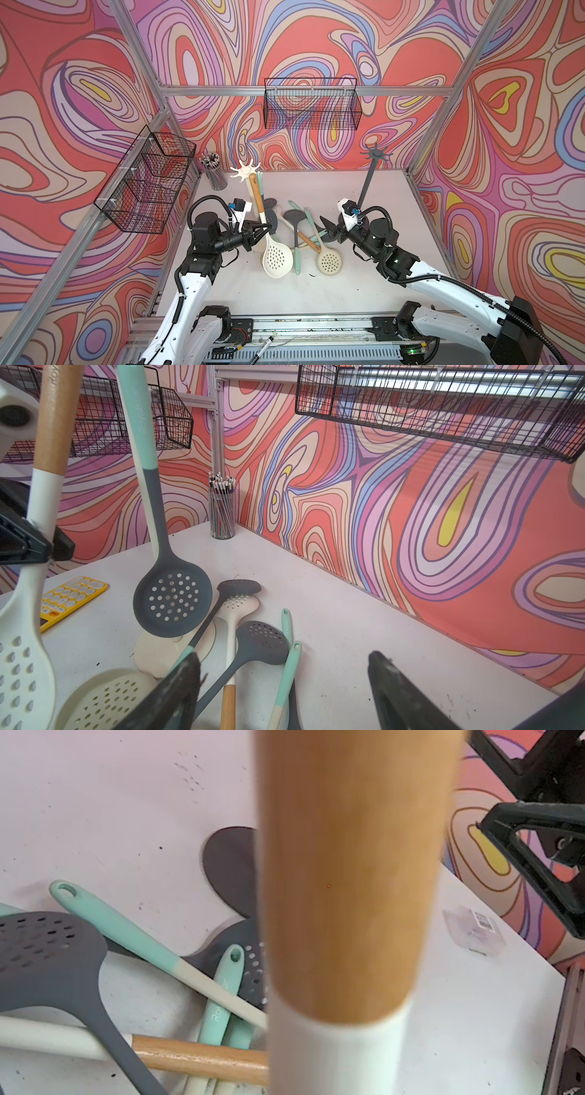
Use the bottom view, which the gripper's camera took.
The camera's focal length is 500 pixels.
> how far away is the surface at (569,892) from the surface at (508,762)
I get 3.9 inches.
> Depth of the surface at (532,1035) from the viewer?
24.0 inches, roughly.
> What's the z-distance of the surface at (569,892) from the camera?
About 9.3 inches.
